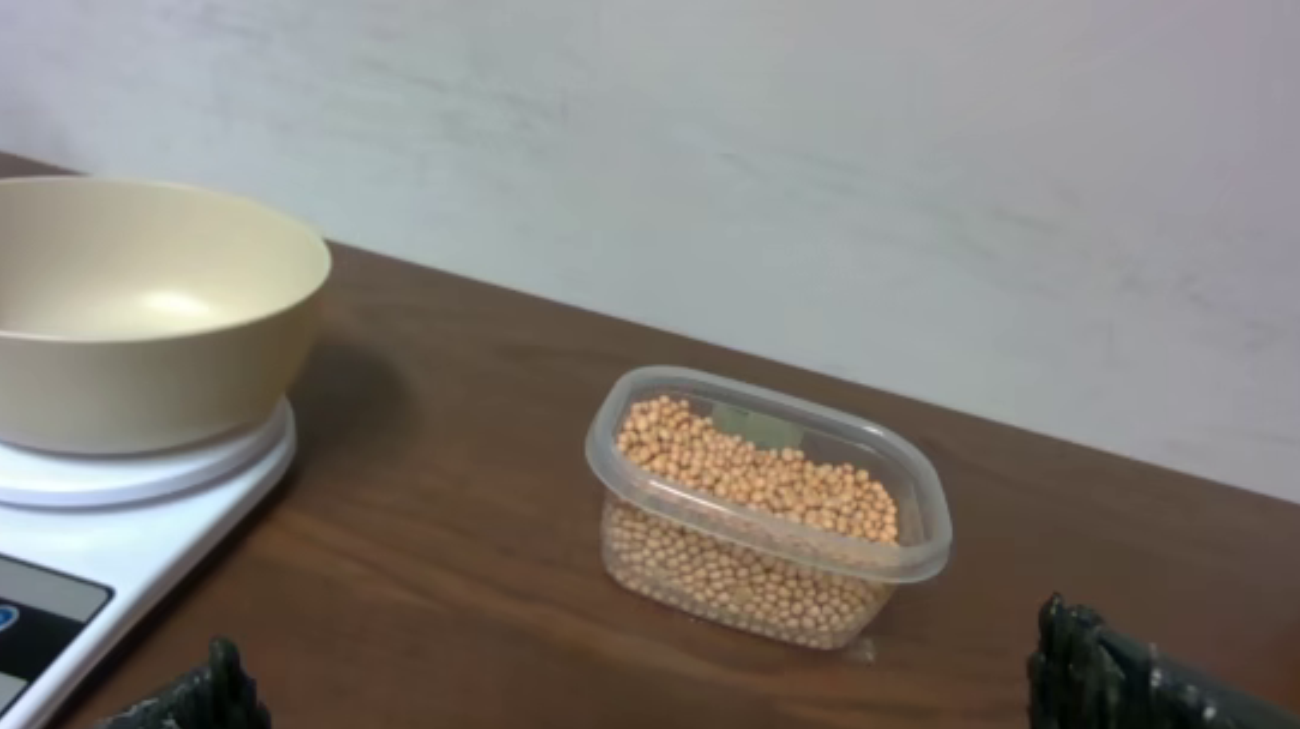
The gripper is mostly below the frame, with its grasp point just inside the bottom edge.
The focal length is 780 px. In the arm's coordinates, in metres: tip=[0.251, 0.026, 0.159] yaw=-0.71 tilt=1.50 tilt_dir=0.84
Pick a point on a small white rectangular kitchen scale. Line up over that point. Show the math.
Small white rectangular kitchen scale: pixel (32, 547)
Going straight down, the gripper lands: below the picture
Offset right in the picture ≈ -0.187 m
Offset up in the picture ≈ 0.155 m
Picture right, in the arm's axes = (cos(yaw), sin(yaw)) = (cos(-0.71), sin(-0.71)) = (0.758, -0.652)
Picture up, in the arm's axes = (-sin(yaw), cos(yaw)) = (0.652, 0.758)
Move = offset right × picture right + offset up × picture up = -0.187 × (0.758, -0.652) + 0.155 × (0.652, 0.758) = (-0.041, 0.239) m
Goal = tip + move = (0.251, 0.026) + (-0.041, 0.239) = (0.210, 0.265) m
Length of the move = √((-0.041)² + 0.239²) = 0.242 m
Lined up already (within 0.02 m)? 0.242 ≥ 0.02, so no
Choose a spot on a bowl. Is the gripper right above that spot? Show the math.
Bowl: pixel (89, 308)
Going straight down, the gripper lands: below the picture
Offset right in the picture ≈ -0.240 m
Offset up in the picture ≈ 0.284 m
Picture right, in the arm's axes = (cos(yaw), sin(yaw)) = (cos(-0.71), sin(-0.71)) = (0.758, -0.652)
Picture up, in the arm's axes = (-sin(yaw), cos(yaw)) = (0.652, 0.758)
Move = offset right × picture right + offset up × picture up = -0.240 × (0.758, -0.652) + 0.284 × (0.652, 0.758) = (0.003, 0.372) m
Goal = tip + move = (0.251, 0.026) + (0.003, 0.372) = (0.254, 0.398) m
Length of the move = √(0.003² + 0.372²) = 0.372 m
Lined up (within 0.02 m)? 0.372 ≥ 0.02, so no
